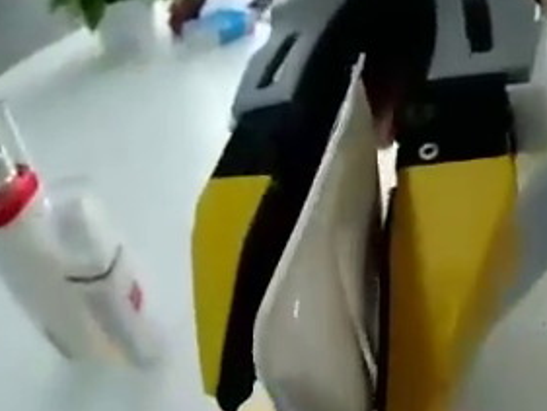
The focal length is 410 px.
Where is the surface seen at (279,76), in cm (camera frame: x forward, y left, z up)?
(10.8, -0.1, 3.5)

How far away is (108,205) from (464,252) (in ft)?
1.208

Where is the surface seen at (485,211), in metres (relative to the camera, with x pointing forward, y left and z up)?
(0.065, -0.037, -0.001)

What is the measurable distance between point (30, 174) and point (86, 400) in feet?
0.451

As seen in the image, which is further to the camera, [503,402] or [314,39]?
[503,402]

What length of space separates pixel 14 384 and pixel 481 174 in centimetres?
29.7

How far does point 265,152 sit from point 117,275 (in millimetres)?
129

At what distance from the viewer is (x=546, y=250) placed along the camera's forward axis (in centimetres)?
18.6

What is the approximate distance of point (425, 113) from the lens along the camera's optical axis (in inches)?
3.20

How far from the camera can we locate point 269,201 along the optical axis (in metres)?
0.090

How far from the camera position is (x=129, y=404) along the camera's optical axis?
21.3 cm

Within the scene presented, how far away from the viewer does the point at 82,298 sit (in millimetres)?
189

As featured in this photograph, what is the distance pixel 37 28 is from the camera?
2184mm

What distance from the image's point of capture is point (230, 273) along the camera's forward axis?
0.083 m

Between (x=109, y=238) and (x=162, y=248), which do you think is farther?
(x=162, y=248)

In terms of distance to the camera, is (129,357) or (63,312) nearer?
(63,312)

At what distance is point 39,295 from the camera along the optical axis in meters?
0.189
